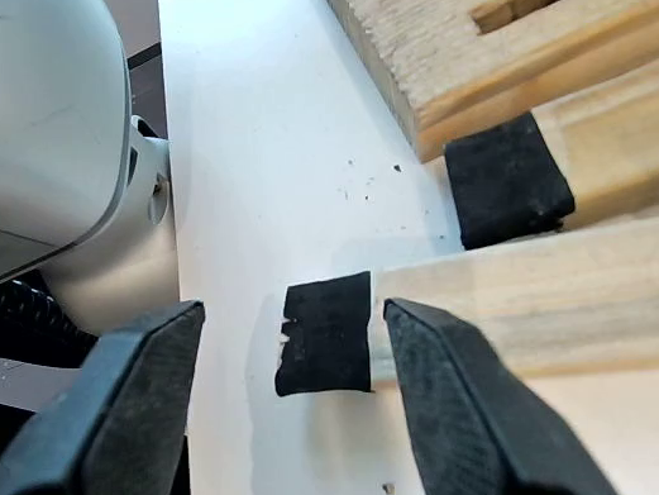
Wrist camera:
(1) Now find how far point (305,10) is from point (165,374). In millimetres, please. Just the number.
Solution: 228
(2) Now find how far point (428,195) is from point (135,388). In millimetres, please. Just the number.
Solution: 121
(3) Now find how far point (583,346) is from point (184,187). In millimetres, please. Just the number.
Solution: 183
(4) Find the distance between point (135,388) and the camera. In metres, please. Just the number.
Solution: 0.062
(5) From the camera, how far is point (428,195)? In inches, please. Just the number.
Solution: 5.9
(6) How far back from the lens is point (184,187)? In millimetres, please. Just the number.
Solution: 201
